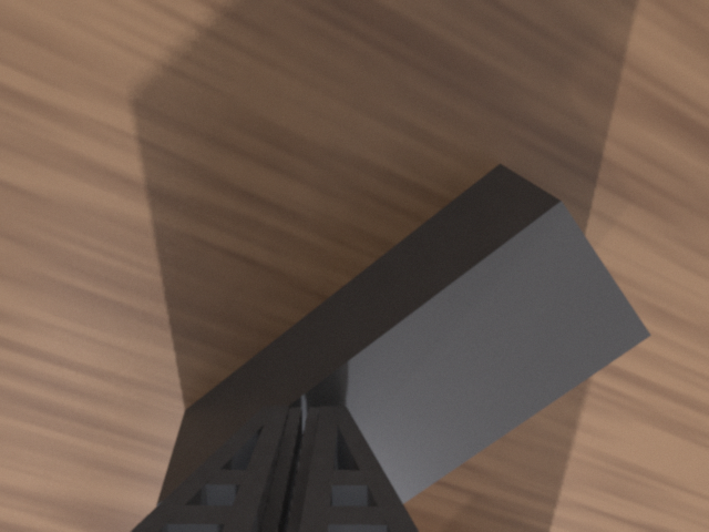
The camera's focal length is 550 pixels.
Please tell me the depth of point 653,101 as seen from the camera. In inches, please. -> 4.7
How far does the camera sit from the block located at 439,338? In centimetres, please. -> 10.2
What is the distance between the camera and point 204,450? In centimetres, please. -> 11.4
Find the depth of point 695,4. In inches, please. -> 4.5
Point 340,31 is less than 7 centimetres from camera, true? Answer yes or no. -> no
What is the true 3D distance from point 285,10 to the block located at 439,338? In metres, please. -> 0.070
